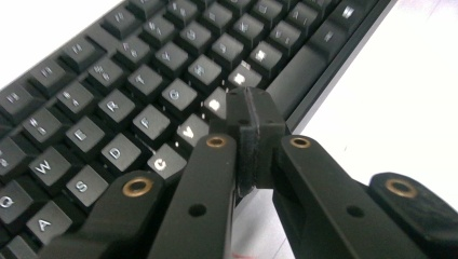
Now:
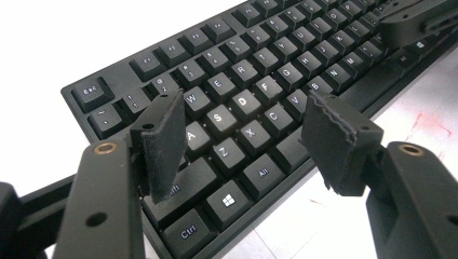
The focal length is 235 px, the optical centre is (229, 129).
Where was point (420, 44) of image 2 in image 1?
[348, 11]
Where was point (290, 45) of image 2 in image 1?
[176, 54]
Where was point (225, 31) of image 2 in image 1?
[88, 55]
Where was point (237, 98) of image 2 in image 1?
[107, 151]
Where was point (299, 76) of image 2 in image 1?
[192, 95]
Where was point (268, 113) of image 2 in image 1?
[152, 162]
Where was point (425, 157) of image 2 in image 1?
on the gripper
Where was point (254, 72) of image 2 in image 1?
[130, 105]
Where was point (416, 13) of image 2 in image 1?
out of view
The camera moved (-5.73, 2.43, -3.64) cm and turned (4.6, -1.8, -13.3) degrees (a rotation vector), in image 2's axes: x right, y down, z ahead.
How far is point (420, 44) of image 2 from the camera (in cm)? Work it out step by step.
Match in image 1: (348, 11)
Lens distortion: small
Without the rotation = (348, 11) rotated by (-4.6, 1.8, 13.3) degrees = (375, 62)
Disparity in x = 375 - 420 = -45 px
Pixels from centre = 375 - 229 = 146 px
Depth = (focal length × move right - pixels from centre × move ahead) / disparity = (235 × (-5.73) - 146 × (-3.64)) / (-45) = (-1346.55 - (-531.44)) / (-45) = -815.11 / (-45) = 18.1 cm
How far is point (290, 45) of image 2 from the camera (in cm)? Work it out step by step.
Match in image 1: (176, 54)
Lens distortion: small
Without the rotation = (176, 54) rotated by (-4.6, 1.8, 13.3) degrees = (201, 66)
Disparity in x = 201 - 290 = -89 px
Pixels from centre = 201 - 229 = -28 px
Depth = (focal length × move right - pixels from centre × move ahead) / disparity = (235 × (-5.73) - (-28) × (-3.64)) / (-89) = (-1346.55 - 101.92) / (-89) = -1448.47 / (-89) = 16.3 cm
